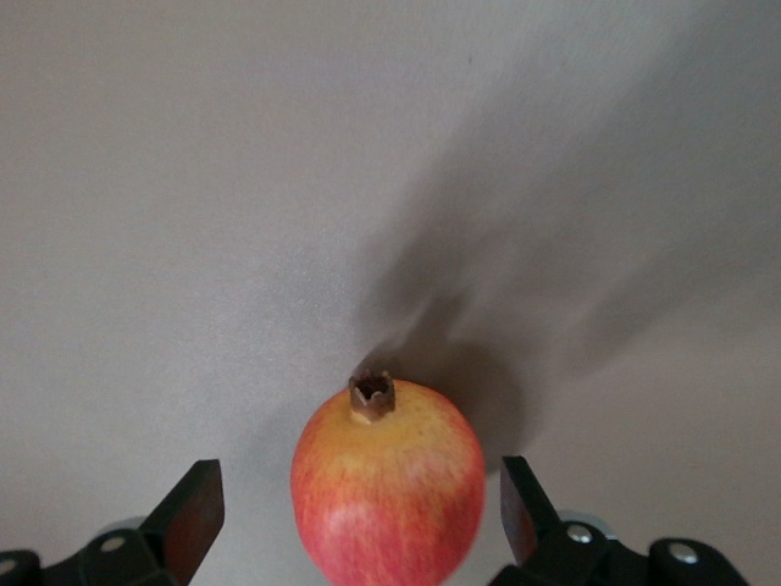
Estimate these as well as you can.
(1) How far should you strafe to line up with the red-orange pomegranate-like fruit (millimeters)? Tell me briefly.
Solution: Close to 9 mm to the right.
